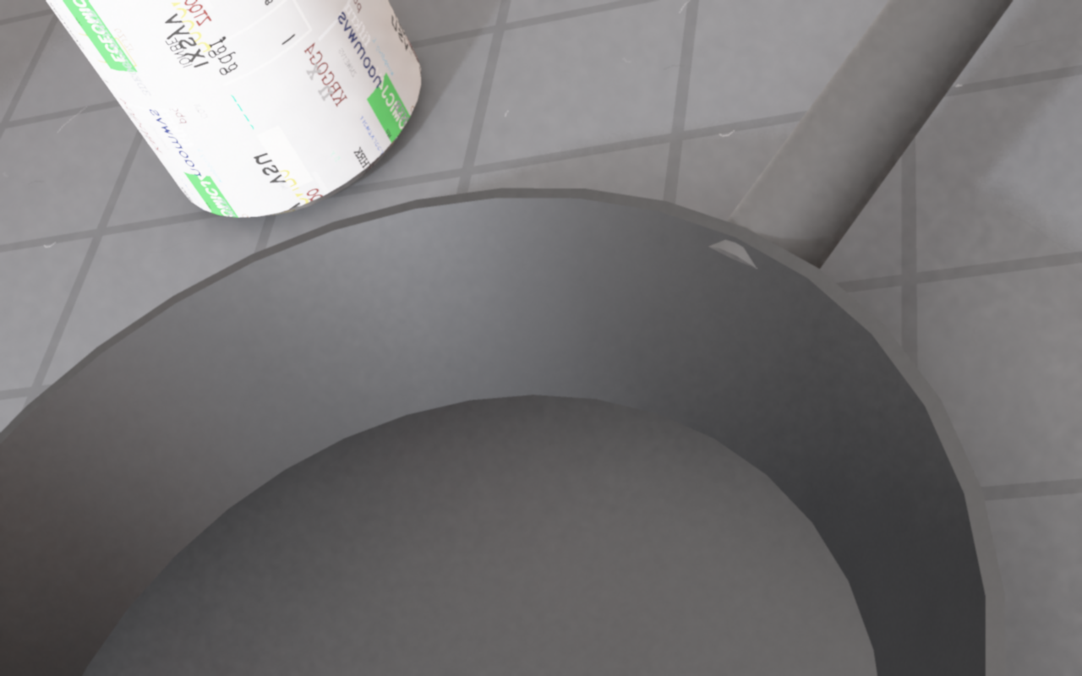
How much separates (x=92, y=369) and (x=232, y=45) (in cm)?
9.2

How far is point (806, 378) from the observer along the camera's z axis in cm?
32.8

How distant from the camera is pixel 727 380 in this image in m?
0.349

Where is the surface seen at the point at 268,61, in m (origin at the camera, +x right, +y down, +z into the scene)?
(-0.070, -0.071, 0.424)

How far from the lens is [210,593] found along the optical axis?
379 millimetres

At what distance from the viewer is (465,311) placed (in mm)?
381

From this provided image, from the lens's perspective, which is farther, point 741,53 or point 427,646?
point 741,53

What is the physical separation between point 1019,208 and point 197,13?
0.665 ft

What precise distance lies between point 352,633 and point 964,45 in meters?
0.180

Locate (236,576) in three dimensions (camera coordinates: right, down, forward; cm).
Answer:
(-7.0, 5.5, 38.0)

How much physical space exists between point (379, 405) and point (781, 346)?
10.7cm

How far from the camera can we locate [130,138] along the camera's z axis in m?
0.518

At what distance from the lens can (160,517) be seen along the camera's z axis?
38.9 cm

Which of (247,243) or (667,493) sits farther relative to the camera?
(247,243)

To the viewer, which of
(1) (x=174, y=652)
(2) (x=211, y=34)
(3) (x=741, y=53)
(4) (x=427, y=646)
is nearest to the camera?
(4) (x=427, y=646)

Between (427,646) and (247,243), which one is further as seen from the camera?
(247,243)

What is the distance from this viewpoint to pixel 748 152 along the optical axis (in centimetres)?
41.6

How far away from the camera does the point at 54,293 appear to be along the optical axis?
0.480 metres

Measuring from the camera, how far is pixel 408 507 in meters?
0.375

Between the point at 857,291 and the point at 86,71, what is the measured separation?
296 millimetres

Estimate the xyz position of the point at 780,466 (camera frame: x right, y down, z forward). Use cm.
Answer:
(4.9, 2.6, 34.1)

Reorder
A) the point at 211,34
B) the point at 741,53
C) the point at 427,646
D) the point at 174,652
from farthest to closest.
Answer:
the point at 741,53
the point at 211,34
the point at 174,652
the point at 427,646

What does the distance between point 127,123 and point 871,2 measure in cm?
23.6
